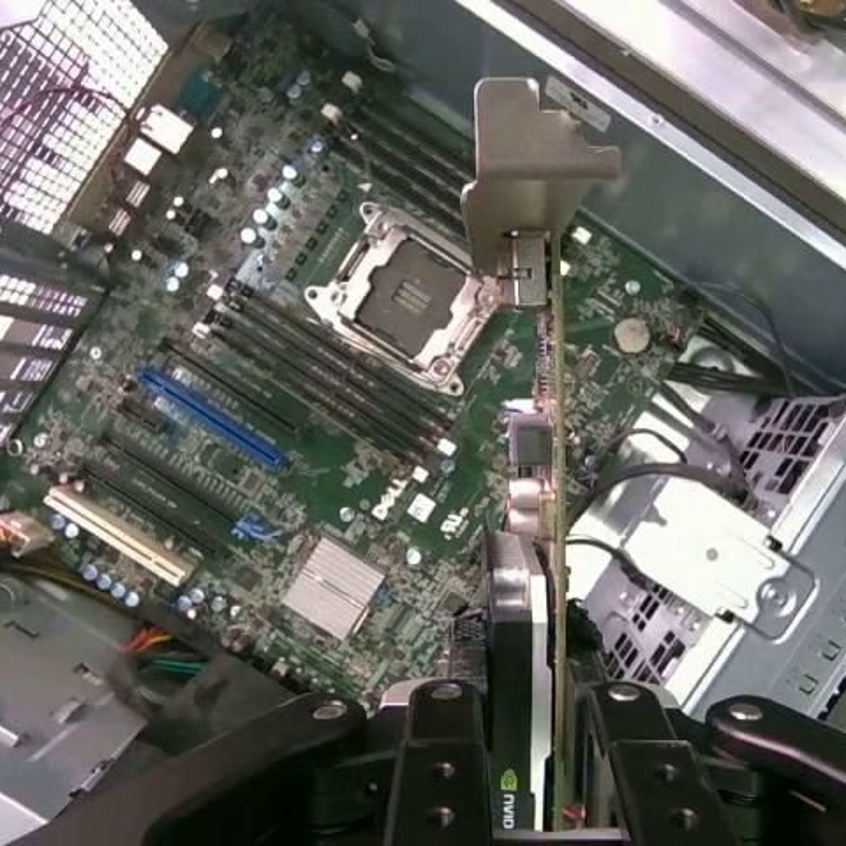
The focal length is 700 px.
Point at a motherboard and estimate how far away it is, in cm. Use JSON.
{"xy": [265, 450], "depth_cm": 37.8}
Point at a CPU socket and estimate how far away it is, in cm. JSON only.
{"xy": [406, 300], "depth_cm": 38.5}
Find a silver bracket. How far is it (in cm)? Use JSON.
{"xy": [534, 163], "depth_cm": 12.2}
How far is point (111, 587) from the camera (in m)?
0.381
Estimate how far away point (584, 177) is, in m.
0.123
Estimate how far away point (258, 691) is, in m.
0.349
